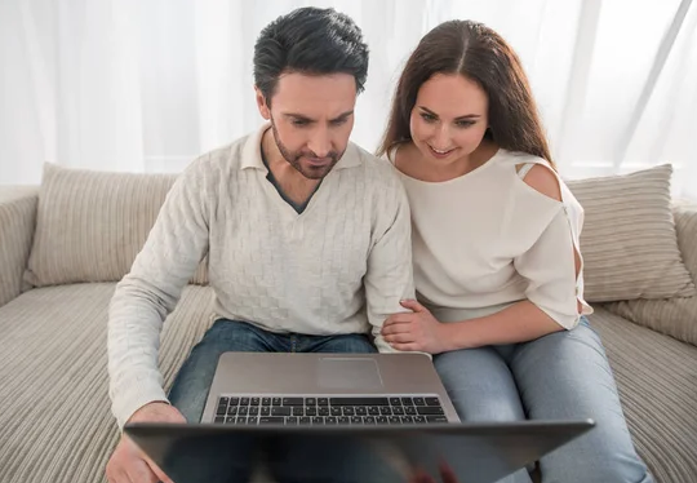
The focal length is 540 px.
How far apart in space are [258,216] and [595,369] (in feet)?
2.41

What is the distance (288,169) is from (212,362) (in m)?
0.40

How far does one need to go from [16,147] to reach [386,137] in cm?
138

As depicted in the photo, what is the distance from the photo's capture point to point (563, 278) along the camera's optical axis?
3.73 ft

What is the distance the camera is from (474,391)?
3.38ft

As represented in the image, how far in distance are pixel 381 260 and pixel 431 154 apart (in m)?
0.24

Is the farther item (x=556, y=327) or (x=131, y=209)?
(x=131, y=209)

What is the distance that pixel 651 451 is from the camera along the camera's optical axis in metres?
1.05

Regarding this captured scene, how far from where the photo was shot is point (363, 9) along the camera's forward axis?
1784 mm

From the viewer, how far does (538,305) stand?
1160 mm

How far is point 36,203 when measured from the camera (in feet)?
5.30

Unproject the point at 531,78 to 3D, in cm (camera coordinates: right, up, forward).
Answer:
(65, 59, 194)

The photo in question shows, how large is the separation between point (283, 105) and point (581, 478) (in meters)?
0.80

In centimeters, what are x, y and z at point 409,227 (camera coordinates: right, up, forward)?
(13, 3, 113)

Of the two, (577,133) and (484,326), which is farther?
(577,133)

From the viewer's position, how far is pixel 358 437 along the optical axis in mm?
543

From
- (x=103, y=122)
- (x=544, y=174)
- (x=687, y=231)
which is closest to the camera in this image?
(x=544, y=174)

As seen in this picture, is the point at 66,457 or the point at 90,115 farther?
the point at 90,115

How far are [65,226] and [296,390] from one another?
1.05 meters

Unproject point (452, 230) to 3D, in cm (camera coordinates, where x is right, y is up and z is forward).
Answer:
(23, 2, 119)

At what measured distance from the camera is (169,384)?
1158 millimetres

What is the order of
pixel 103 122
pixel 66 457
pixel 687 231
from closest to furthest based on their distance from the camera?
pixel 66 457 < pixel 687 231 < pixel 103 122

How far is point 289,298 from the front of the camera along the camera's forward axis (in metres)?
1.09
